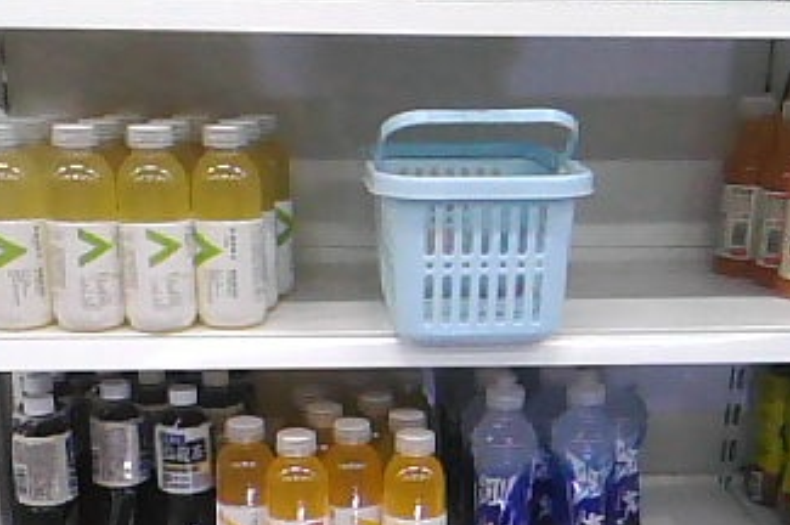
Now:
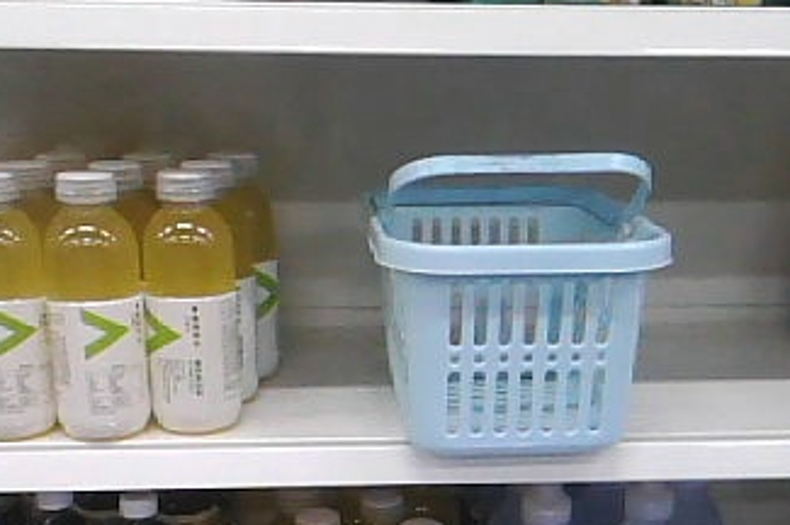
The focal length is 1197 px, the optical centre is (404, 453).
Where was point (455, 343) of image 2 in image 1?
[429, 253]
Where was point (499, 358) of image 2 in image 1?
[463, 265]
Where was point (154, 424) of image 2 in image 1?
[199, 321]
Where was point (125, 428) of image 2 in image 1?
[178, 323]
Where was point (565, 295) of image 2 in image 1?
[512, 216]
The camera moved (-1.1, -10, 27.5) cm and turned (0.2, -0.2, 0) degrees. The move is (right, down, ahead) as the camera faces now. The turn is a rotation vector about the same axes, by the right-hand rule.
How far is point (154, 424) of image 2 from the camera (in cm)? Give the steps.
Same point in image 1: (199, 321)
Lens distortion: small
With the camera's turn undone = (199, 321) rotated by (-0.2, 0.2, 0) degrees = (203, 325)
Disparity in y = 325 - 424 = -99 px
Pixels from centre = 325 - 453 = -128 px
Depth = (focal length × move down - pixels from centre × move ahead) / disparity = (1197 × (-10) - (-128) × 27.5) / (-99) = (-11970 - (-3520)) / (-99) = -8450 / (-99) = 85.4 cm
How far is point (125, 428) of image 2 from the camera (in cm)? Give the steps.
Same point in image 1: (178, 323)
Lens distortion: small
With the camera's turn undone = (178, 323) rotated by (-0.2, 0.2, 0) degrees = (182, 327)
Disparity in y = 327 - 428 = -101 px
Pixels from centre = 327 - 453 = -126 px
Depth = (focal length × move down - pixels from centre × move ahead) / disparity = (1197 × (-10) - (-126) × 27.5) / (-101) = (-11970 - (-3465)) / (-101) = -8505 / (-101) = 84.2 cm
